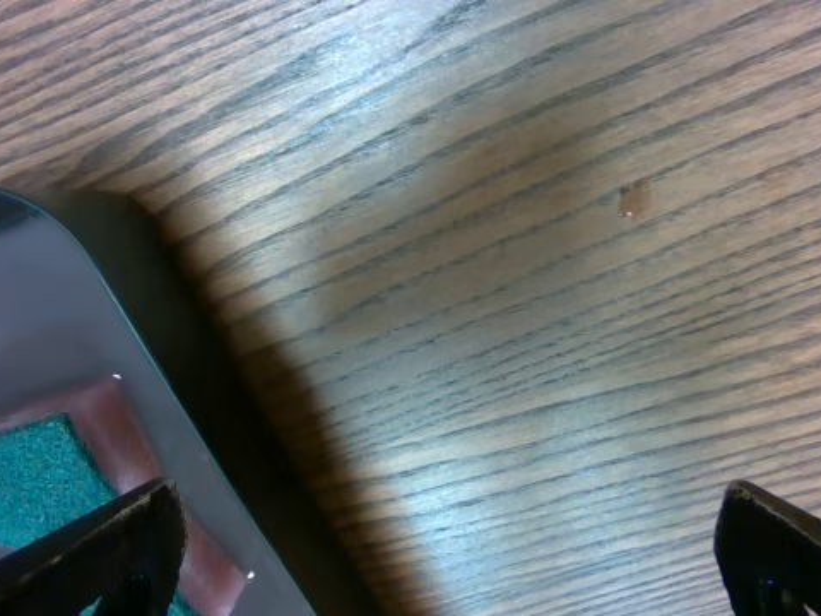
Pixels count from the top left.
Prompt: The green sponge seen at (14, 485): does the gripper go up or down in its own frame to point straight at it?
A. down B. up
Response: A

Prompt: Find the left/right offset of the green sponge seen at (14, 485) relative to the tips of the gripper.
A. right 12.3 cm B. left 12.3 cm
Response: B

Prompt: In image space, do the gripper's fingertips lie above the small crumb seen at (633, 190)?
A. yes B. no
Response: B

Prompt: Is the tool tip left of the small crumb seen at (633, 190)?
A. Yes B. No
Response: A

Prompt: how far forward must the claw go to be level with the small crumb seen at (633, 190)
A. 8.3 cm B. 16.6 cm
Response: A

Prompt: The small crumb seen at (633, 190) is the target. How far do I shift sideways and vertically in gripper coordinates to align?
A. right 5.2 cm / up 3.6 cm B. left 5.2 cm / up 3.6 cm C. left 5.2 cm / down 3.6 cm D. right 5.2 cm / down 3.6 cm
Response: A

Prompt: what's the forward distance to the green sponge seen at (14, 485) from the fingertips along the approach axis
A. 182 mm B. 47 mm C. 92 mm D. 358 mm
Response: B

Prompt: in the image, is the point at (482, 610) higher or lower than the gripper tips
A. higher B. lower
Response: B

